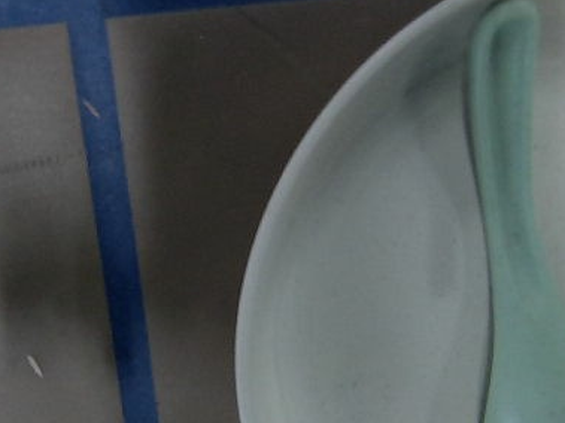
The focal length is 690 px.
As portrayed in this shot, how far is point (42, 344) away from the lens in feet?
0.624

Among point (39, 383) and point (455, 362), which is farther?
point (455, 362)

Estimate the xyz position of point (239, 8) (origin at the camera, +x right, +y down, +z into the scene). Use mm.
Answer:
(-11, -53, 183)

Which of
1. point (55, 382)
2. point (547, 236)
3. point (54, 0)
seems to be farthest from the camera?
point (547, 236)

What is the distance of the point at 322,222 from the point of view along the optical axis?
7.75 inches

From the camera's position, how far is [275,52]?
0.187 meters

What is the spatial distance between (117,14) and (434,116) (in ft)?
0.300

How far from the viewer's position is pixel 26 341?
0.189 meters

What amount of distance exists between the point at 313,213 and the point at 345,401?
0.062 meters

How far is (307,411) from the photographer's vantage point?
20.5 centimetres

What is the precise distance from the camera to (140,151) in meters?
0.185

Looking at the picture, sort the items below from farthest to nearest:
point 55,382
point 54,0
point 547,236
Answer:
point 547,236, point 55,382, point 54,0

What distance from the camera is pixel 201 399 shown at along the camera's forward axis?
0.669ft

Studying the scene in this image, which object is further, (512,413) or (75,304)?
(512,413)

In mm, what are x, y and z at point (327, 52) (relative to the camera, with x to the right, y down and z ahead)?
(12, -43, 190)

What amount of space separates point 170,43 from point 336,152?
0.052m

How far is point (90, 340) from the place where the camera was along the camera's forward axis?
19.3cm

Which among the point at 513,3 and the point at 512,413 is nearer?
the point at 513,3

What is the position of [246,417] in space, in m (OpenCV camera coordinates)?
(-0.009, 0.054, 0.177)

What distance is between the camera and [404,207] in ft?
0.669

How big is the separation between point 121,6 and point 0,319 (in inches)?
3.57

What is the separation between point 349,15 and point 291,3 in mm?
16

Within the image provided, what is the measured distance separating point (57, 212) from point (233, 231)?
4.9 centimetres
